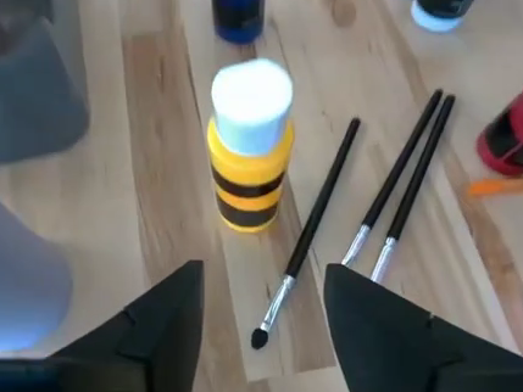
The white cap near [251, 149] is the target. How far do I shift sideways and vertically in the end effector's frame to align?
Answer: Move 0.3 cm left and 3.1 cm up.
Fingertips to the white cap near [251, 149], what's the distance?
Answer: About 5.2 cm straight-line.
